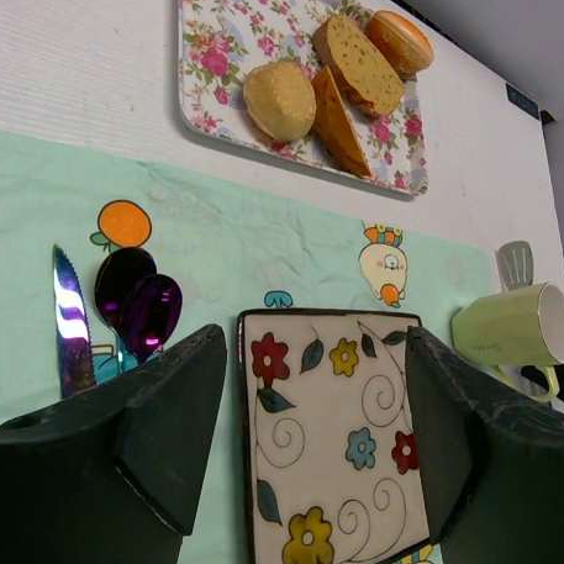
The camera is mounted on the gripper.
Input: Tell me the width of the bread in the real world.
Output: roughly 61 mm
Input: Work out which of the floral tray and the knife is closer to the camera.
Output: the knife
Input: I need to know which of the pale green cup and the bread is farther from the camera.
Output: the pale green cup
